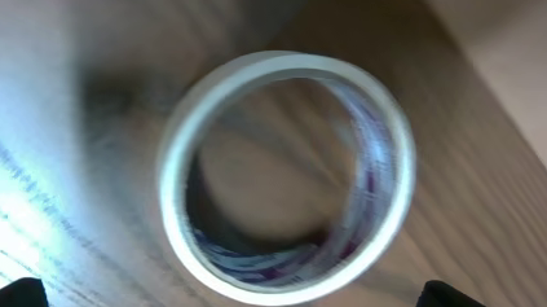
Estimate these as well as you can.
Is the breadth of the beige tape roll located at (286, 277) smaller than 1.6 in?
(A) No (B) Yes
(A)
